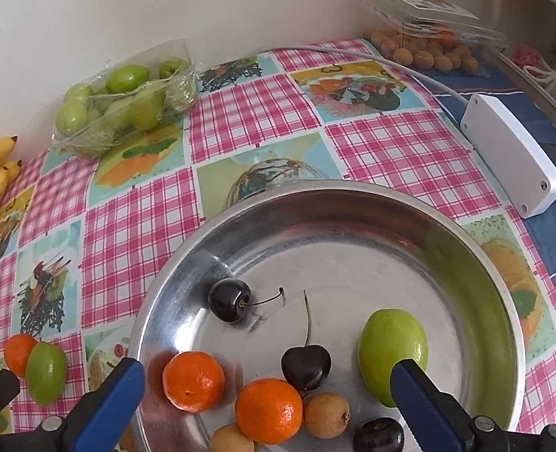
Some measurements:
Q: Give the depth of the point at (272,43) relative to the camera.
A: 14.3 inches
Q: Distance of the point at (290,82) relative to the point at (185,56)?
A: 5.5 inches
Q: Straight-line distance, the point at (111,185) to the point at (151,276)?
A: 4.9 inches
